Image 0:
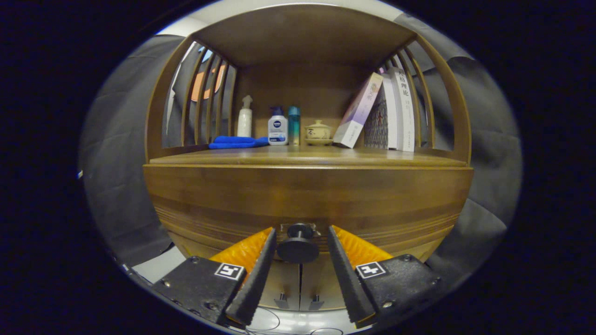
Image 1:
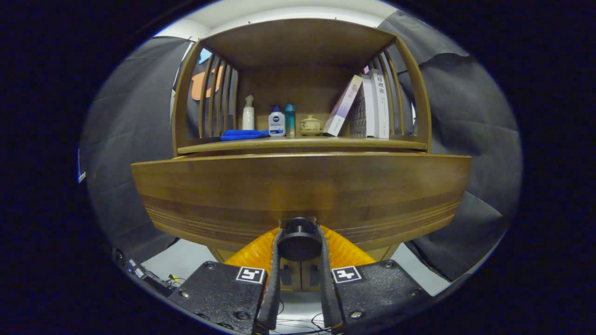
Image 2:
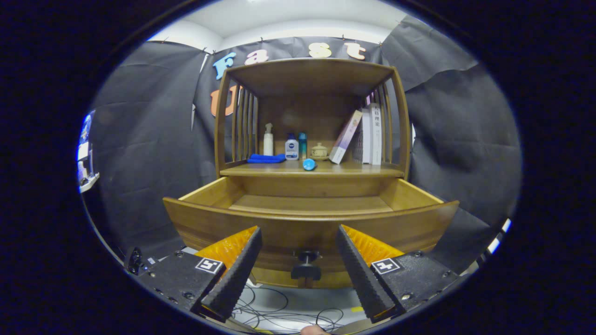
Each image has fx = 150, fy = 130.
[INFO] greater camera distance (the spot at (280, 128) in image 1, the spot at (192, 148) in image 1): The spot at (280, 128) in image 1
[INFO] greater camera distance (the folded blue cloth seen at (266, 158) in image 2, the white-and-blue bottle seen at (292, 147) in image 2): The white-and-blue bottle
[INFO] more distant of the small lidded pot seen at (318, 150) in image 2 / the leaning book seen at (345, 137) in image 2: The small lidded pot
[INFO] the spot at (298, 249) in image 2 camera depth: 6.7 in
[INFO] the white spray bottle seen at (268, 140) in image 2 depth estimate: 26.0 in
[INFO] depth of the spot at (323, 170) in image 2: 15.7 in
